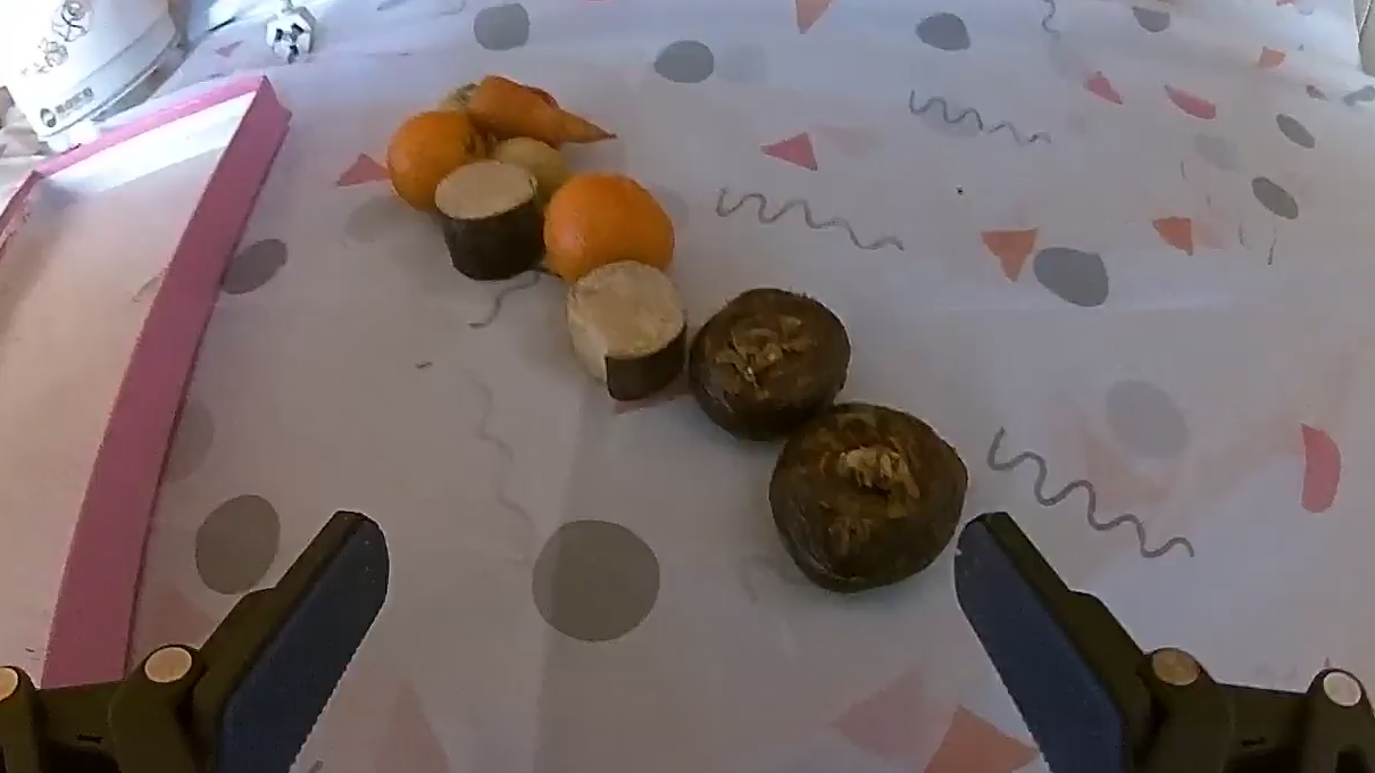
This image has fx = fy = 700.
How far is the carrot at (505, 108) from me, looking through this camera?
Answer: I'd say 24.6cm.
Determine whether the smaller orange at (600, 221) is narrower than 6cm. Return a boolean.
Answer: True
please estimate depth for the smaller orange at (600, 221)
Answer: 20.2cm or so.
